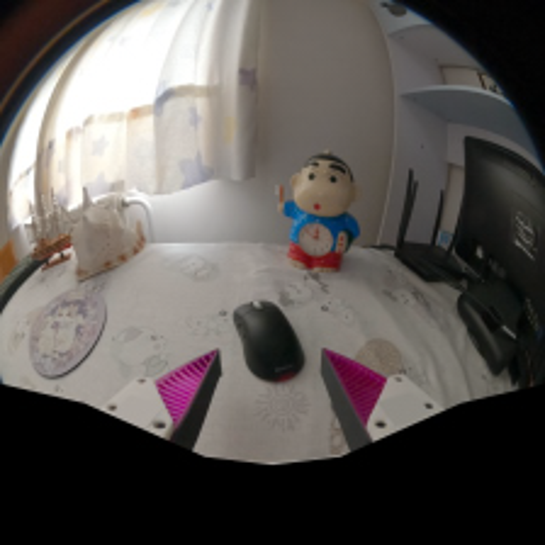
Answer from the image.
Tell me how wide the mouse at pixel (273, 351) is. That'd be about 5.9cm.
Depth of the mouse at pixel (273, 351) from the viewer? Approximately 22.0cm.
